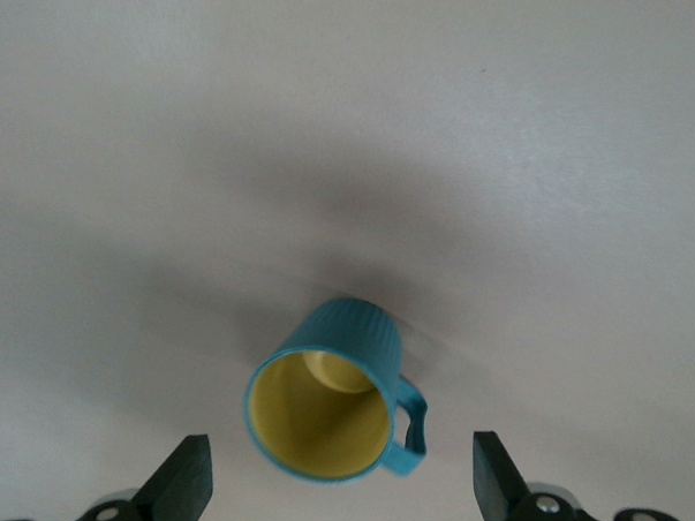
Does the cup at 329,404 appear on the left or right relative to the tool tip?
Left.

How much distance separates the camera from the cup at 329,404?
31.4 centimetres.

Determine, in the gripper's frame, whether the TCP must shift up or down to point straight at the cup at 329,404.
Down.

